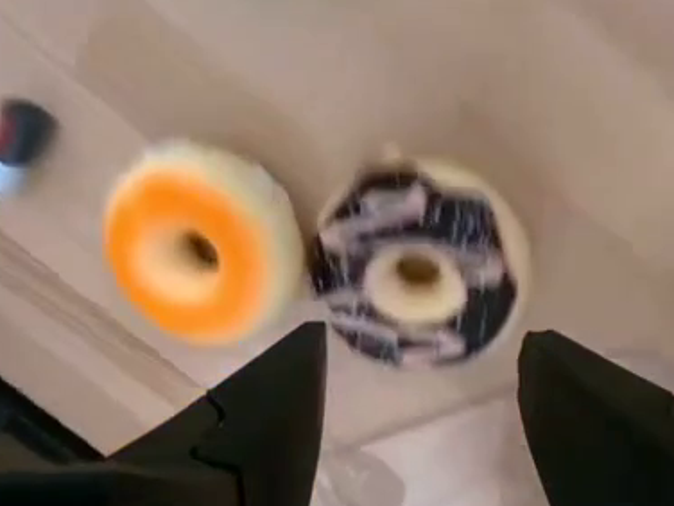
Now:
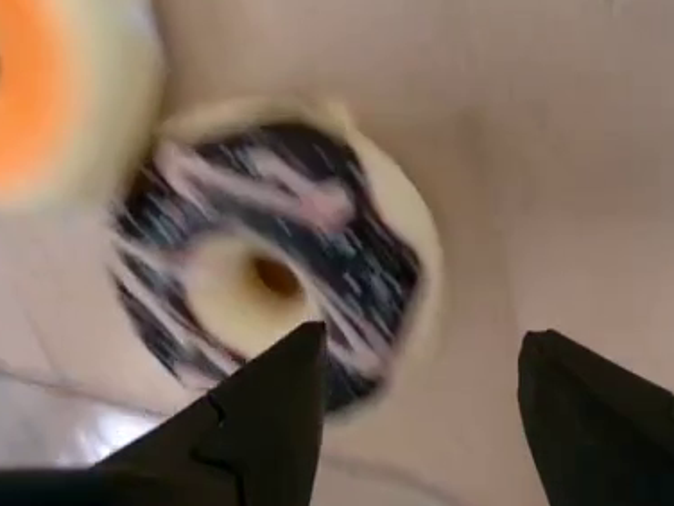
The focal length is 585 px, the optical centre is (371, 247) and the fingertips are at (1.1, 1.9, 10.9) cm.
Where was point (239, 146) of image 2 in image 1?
[354, 208]
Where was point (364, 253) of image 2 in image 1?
[451, 210]
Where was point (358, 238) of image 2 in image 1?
[438, 205]
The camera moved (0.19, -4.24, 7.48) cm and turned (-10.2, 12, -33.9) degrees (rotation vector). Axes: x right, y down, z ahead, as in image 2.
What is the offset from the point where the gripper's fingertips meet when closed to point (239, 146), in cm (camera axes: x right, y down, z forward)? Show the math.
Same point in image 1: (354, 208)
Lens distortion: small
With the camera's turn undone = (354, 208) rotated by (10.2, -12, 33.9) degrees = (291, 65)
Shift in y = 65 - 146 = -81 px
Pixels from centre = 65 - 247 = -182 px
Depth = (focal length × move down - pixels from centre × move ahead) / shift = (585 × (-4.24) - (-182) × 7.48) / (-81) = (-2480.4 - (-1361.36)) / (-81) = -1119.04 / (-81) = 13.8 cm
Right of the camera = (x - centre x) × depth / focal length = (239 - 371) × 13.8 / 585 = -3.1 cm
Down from the camera = (y - centre y) × depth / focal length = (146 - 247) × 13.8 / 585 = -2.4 cm
Offset = (right, down, depth) - fingertips = (-3.1, -2.4, 13.8) - (1.1, 1.9, 10.9) = (-4.2, -4.3, 2.9) cm
Would closing now pinch that exact spot? no
